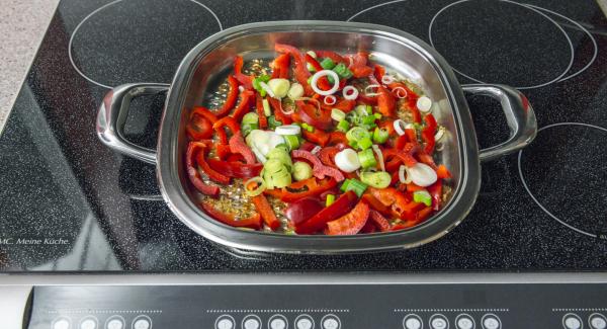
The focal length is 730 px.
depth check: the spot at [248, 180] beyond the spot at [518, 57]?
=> no
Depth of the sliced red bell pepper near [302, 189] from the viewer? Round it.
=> 67 cm
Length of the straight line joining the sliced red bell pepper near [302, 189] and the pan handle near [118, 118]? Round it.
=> 18 cm
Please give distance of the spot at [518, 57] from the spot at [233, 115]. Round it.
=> 32 cm
